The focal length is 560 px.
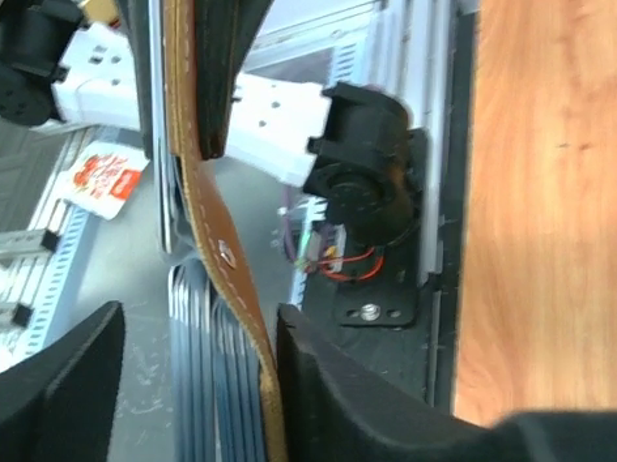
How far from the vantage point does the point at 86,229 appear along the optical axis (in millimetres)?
719

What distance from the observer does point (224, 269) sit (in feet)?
0.334

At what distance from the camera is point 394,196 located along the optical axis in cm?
42.9

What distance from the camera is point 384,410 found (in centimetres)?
8.1

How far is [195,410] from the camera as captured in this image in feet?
0.339

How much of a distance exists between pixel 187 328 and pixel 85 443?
0.029 metres

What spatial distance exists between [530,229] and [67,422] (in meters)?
0.440

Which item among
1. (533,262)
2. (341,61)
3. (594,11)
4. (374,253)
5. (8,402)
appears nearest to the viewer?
(8,402)

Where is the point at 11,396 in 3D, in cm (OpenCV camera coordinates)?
(-4.5, 2.5, 7.8)

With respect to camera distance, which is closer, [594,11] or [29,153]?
[594,11]

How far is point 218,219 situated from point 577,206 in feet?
1.388

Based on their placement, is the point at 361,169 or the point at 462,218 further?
the point at 462,218

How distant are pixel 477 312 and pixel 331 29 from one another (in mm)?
408

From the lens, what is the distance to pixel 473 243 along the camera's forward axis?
48.7 cm

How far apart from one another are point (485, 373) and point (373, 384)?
365mm

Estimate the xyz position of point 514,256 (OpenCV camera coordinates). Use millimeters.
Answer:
(158, 20, 466)

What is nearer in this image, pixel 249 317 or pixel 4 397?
pixel 4 397

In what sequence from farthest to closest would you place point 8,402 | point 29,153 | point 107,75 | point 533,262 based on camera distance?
1. point 29,153
2. point 533,262
3. point 107,75
4. point 8,402

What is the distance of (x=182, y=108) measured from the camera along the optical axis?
0.097 meters

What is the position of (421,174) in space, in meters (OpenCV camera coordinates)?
(0.100, -0.051, 0.531)

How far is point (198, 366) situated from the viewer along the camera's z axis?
104mm

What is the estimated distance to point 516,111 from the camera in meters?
0.533

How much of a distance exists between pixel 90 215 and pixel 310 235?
0.344 m
